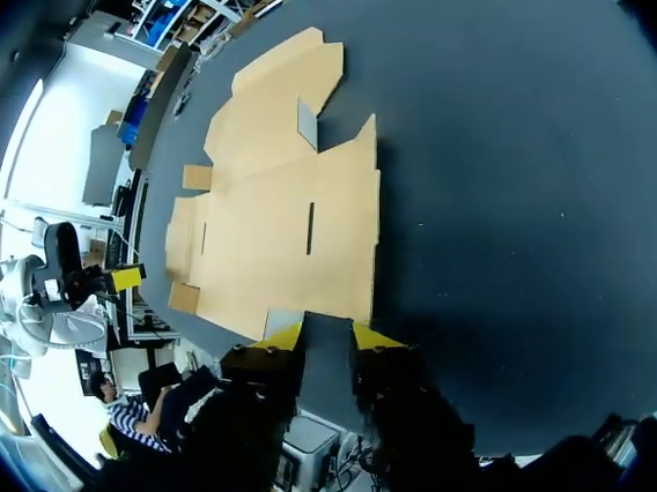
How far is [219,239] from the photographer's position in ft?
0.934

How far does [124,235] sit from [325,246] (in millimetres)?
1346

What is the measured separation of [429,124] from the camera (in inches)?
6.04

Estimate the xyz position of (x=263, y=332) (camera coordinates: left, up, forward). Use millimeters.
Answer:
(64, -84, 222)

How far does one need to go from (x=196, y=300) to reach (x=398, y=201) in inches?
11.41

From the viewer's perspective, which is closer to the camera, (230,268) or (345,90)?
(345,90)

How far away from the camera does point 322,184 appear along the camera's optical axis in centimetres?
20.2

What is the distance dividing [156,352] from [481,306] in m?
3.712

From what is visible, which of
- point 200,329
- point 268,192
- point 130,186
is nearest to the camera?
point 268,192

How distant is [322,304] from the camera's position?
0.188 m

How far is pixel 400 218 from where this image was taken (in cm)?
16.1

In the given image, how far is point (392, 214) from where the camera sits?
16.5 cm

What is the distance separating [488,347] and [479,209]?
8.6cm

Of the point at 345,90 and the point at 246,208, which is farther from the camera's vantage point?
the point at 246,208

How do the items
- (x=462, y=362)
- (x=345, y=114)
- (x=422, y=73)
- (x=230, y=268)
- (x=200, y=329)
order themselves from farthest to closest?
(x=200, y=329)
(x=230, y=268)
(x=345, y=114)
(x=422, y=73)
(x=462, y=362)

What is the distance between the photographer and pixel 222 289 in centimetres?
26.9

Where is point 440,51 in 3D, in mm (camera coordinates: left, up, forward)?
(-100, 173, 149)

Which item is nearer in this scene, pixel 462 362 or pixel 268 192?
pixel 462 362

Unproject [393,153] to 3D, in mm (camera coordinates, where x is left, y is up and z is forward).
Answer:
(-49, 69, 168)

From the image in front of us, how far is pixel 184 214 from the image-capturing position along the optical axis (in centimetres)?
34.3

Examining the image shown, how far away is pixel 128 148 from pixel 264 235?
103.75 inches

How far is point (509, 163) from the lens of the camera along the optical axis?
12.0 centimetres

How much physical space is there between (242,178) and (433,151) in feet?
0.708
